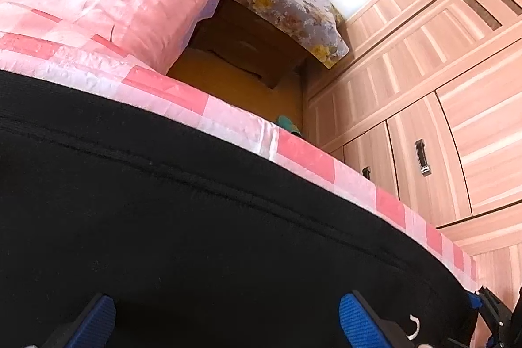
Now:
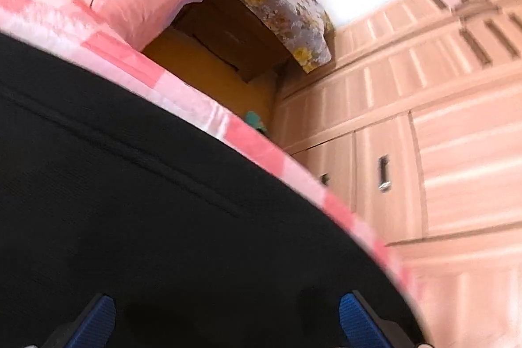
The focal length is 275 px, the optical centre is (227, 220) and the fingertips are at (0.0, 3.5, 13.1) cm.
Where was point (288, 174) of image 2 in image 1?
[339, 179]
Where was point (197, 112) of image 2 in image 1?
[247, 132]
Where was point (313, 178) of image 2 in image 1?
[360, 178]
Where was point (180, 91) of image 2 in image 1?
[228, 113]
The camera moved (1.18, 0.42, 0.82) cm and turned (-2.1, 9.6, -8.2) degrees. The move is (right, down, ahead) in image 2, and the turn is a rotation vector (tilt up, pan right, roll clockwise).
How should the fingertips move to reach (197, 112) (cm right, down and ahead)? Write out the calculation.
In image 1: (247, 132)
Lens distortion: too large to triangulate
Depth by eye ≈ 15.8 cm
Right of the camera ≈ -1.9 cm
Down from the camera ≈ -6.6 cm
From the fingertips = (right, down, depth) - fingertips = (-1.9, -6.6, 15.8) - (0.0, 3.5, 13.1) = (-1.9, -10.1, 2.7) cm
Would the fingertips close on that exact spot? no
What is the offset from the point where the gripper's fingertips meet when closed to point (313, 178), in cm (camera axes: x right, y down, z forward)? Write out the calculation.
In image 1: (360, 178)
Lens distortion: too large to triangulate
Depth by eye ≈ 21.8 cm
Right of the camera ≈ 7.2 cm
Down from the camera ≈ -3.4 cm
From the fingertips = (right, down, depth) - fingertips = (7.2, -3.4, 21.8) - (0.0, 3.5, 13.1) = (7.2, -6.9, 8.7) cm
Would the fingertips close on that exact spot? no
